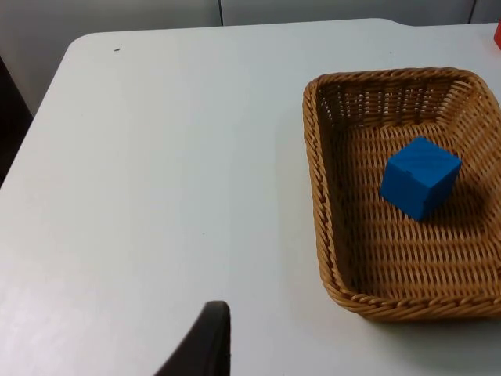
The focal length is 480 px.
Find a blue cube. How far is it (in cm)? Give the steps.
Pixel: (419, 176)
Edges: (401, 209), (437, 145)
Apparent size = sqrt((437 - 401)^2 + (209 - 145)^2) = 73 px
True size: about 7.1 cm
Depth = focal length * true size / apparent size = 480 * 7.1 / 73 = 46.7 cm
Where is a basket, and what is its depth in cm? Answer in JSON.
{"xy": [317, 171], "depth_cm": 45.6}
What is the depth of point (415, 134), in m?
0.565
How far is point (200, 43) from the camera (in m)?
0.746
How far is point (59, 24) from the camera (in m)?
0.863
